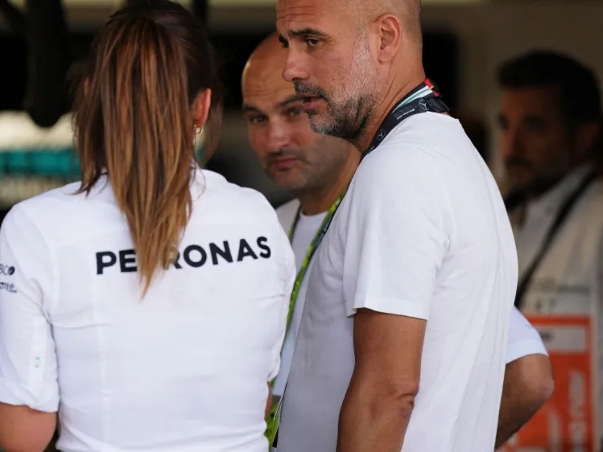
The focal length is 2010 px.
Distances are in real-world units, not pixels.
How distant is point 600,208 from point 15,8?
2614 mm

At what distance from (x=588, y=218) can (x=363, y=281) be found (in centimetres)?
419

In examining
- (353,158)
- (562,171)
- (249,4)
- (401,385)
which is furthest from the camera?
(249,4)

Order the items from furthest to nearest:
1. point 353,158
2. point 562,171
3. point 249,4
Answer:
point 249,4 > point 562,171 > point 353,158

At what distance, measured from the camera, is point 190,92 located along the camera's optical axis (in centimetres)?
337

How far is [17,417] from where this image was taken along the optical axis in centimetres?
309

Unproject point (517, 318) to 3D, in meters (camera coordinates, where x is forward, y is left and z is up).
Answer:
(4.14, -0.44, -0.19)

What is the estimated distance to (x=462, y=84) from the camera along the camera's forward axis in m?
12.5

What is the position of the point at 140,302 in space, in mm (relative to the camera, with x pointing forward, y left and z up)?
(3110, 249, -119)

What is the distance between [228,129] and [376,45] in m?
8.94

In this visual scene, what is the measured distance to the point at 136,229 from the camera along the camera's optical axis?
3.11m

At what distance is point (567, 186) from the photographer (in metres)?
7.39

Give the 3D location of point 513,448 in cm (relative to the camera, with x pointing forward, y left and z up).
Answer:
(707, -74, -78)

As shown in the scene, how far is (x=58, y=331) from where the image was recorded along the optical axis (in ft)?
10.1

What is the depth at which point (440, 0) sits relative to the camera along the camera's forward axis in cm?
1230

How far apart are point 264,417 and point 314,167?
66.8 inches

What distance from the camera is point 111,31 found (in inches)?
130

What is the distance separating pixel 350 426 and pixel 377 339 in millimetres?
138

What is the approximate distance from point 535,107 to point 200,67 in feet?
14.2

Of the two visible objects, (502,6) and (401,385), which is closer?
(401,385)

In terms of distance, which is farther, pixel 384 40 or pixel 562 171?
pixel 562 171

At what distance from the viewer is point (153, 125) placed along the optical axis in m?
3.20

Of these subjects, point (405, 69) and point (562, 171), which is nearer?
point (405, 69)
